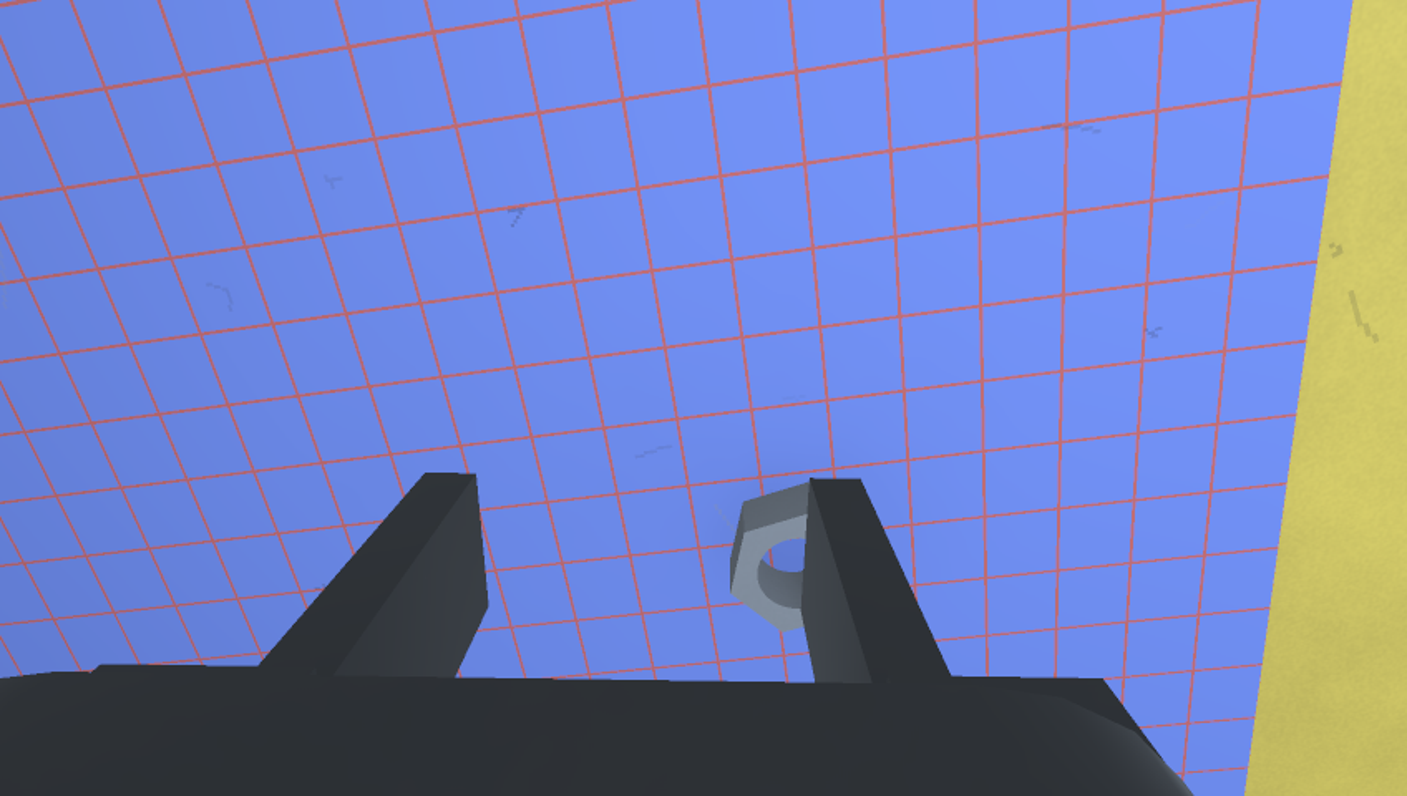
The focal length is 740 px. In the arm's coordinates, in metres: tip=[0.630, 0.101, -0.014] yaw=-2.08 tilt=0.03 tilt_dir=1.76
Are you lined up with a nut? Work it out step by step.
Nut: pixel (750, 544)
Where the gripper would land: (660, 460)
Error right in the image ≈ 0.014 m
Error up in the image ≈ -0.009 m
Image right, in the arm's axes = (cos(yaw), sin(yaw)) = (cos(-2.08), sin(-2.08)) = (-0.487, -0.873)
Image up, in the arm's axes = (-sin(yaw), cos(yaw)) = (0.873, -0.487)
Move = error right · image right + error up · image up = 0.014 · (-0.487, -0.873) + (-0.009) · (0.873, -0.487) = (-0.015, -0.008) m
New position = tip + move = (0.630, 0.101) + (-0.015, -0.008) = (0.615, 0.093) m
Length of the move = √((-0.015)² + (-0.008)²) = 0.017 m
Lined up (within 0.02 m)? 0.017 < 0.02, so yes
